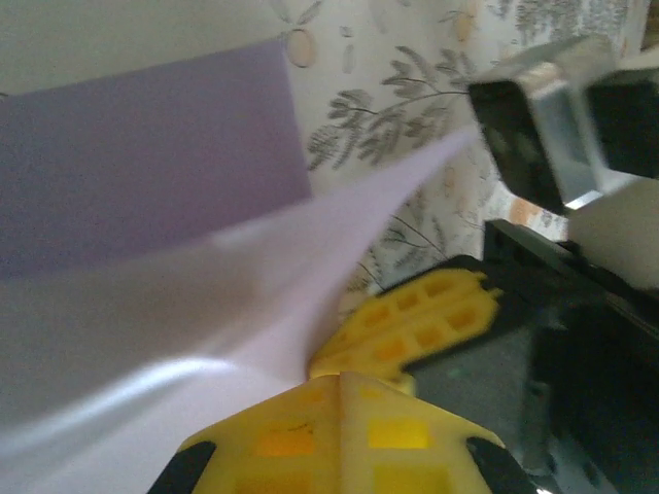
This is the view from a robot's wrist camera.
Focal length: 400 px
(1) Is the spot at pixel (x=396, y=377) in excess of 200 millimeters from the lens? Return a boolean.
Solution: false
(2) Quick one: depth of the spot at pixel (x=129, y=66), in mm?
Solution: approximately 75 millimeters
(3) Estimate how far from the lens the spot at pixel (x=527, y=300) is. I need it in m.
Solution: approximately 0.112 meters
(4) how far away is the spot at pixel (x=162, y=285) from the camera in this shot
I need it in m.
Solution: approximately 0.089 meters
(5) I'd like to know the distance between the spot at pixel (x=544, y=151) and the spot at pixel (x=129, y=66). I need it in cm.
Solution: approximately 9.6 centimeters
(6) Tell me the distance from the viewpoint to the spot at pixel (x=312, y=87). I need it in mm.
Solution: approximately 109 millimeters
